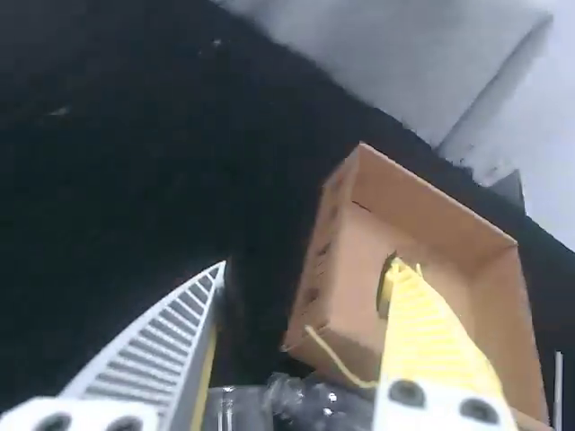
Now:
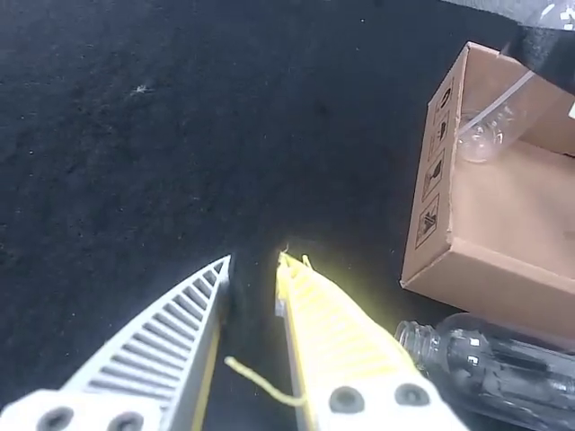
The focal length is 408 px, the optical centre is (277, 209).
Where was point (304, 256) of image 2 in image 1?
hidden
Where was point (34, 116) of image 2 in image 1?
out of view
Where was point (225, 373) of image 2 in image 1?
hidden
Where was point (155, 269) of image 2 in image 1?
[43, 291]
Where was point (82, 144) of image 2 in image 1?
out of view
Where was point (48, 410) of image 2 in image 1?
on the gripper
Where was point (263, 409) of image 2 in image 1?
out of view
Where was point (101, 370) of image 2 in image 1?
on the gripper
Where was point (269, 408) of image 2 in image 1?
out of view
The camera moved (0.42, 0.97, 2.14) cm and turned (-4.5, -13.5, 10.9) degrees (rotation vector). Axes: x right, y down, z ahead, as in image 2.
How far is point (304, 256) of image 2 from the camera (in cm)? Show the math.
In image 1: hidden, so can't triangulate
Estimated depth ≈ 21.9 cm
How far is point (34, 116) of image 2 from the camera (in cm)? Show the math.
In image 1: out of view, so can't triangulate
Estimated depth ≈ 24.4 cm
